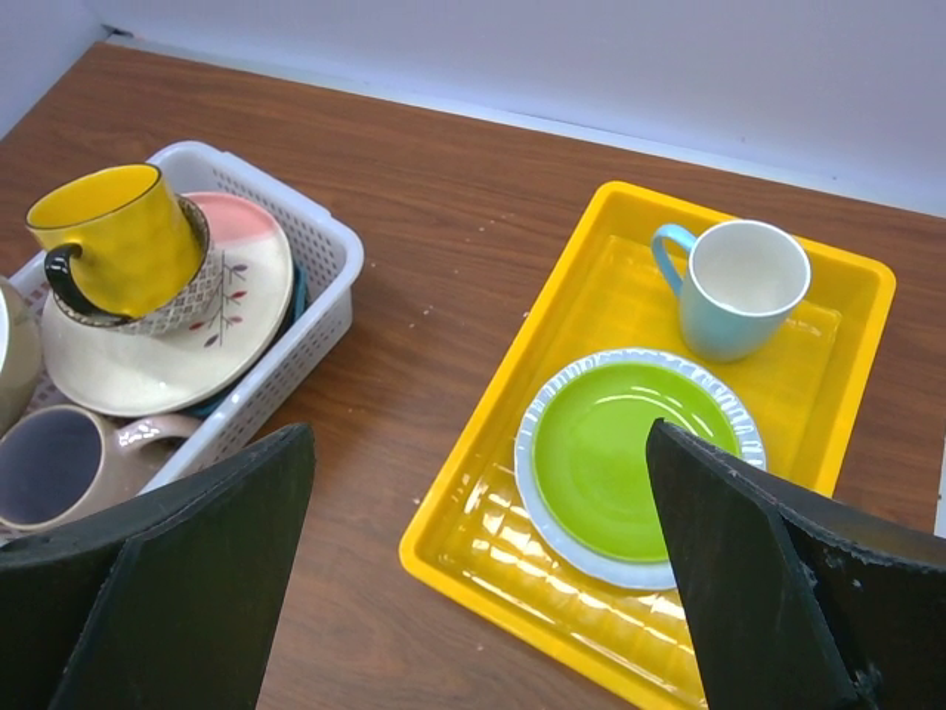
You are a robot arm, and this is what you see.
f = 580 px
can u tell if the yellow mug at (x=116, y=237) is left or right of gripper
left
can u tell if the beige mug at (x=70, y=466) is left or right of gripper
left
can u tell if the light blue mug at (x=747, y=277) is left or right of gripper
right
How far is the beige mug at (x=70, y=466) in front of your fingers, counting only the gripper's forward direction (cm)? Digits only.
11.9
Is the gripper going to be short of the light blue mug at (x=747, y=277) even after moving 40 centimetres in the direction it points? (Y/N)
N
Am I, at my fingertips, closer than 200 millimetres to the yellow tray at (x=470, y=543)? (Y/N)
N
